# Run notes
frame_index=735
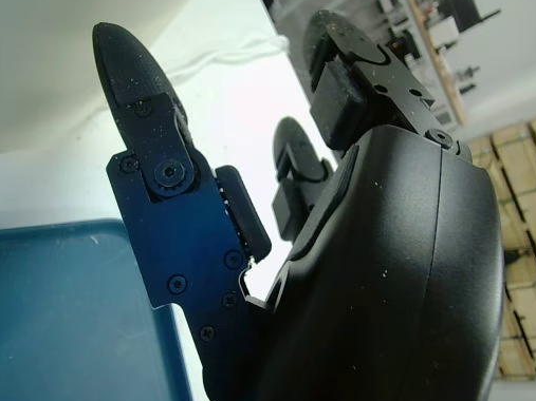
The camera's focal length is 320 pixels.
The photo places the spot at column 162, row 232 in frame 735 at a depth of 0.07 m.
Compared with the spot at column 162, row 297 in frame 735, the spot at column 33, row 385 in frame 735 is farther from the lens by 0.09 m.
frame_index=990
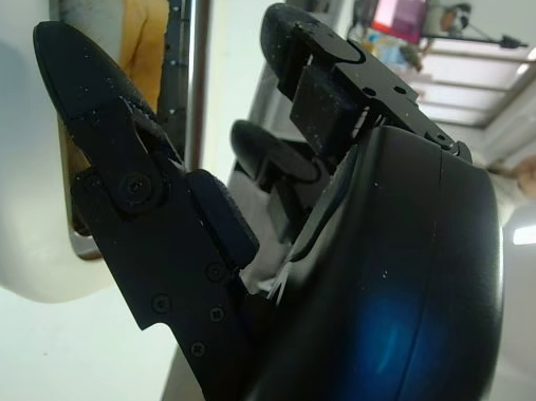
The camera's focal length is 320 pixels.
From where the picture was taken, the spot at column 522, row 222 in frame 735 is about 2.13 m away.
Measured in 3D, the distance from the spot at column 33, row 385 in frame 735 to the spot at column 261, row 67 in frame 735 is 0.40 m.
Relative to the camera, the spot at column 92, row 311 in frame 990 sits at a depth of 0.35 m.
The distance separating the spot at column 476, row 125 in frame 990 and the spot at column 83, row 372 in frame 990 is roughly 4.96 m.
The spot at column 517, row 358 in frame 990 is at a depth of 2.69 m.
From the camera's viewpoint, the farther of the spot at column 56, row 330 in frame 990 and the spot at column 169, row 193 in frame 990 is the spot at column 56, row 330 in frame 990.
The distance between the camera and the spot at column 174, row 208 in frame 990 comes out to 0.07 m.
